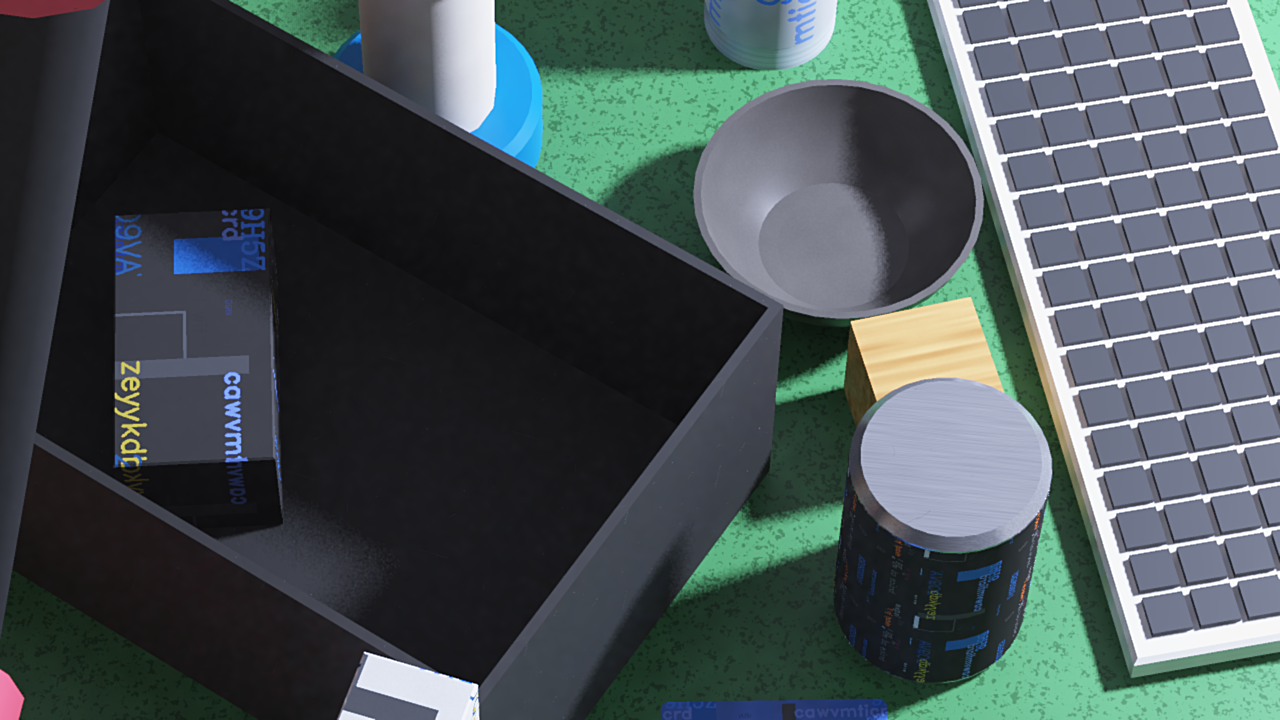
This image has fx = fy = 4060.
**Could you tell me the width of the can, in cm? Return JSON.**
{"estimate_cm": 7}

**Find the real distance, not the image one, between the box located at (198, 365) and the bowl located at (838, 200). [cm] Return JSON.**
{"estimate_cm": 28}

